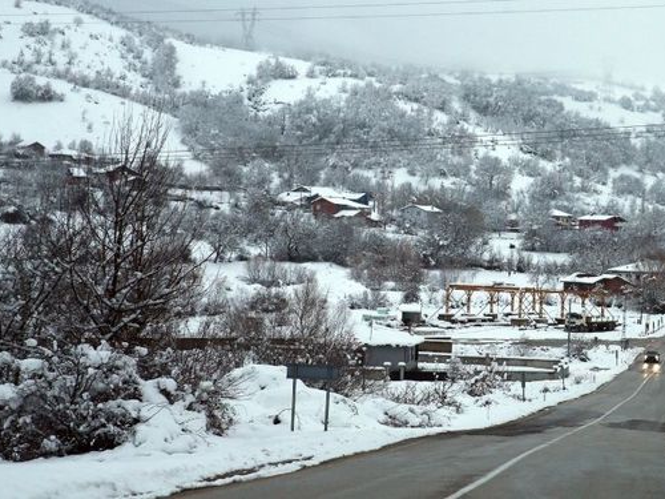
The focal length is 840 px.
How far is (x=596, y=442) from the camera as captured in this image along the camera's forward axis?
23.0 m

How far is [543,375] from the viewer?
5974cm

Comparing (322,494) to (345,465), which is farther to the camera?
(345,465)

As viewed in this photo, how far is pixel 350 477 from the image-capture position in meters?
12.5

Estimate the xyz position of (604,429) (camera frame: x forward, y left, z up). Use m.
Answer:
(30.86, -10.12, -6.68)

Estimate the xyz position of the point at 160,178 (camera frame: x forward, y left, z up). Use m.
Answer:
(16.57, 3.39, 1.39)

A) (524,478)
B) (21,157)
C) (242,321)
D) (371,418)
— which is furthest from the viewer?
(21,157)

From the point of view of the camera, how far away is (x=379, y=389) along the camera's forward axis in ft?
105

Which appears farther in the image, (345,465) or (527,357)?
(527,357)

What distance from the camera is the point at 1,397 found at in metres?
12.0

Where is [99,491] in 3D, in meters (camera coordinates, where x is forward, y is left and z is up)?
(10.03, 2.78, -2.88)

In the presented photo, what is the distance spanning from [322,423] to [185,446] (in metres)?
6.46

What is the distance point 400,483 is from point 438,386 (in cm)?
2243

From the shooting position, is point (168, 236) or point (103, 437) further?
point (168, 236)

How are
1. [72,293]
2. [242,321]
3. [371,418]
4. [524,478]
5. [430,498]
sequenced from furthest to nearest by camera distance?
[242,321] > [371,418] > [72,293] > [524,478] > [430,498]

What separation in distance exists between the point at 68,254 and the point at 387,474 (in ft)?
23.4

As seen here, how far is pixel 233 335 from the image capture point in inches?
1430

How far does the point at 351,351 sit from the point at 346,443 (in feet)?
56.7

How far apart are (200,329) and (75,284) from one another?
10413 mm

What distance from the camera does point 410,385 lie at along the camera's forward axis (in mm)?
34800

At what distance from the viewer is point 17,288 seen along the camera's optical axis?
50.2 feet

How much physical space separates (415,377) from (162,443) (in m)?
40.3

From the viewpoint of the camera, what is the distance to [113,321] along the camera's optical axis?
1564 centimetres
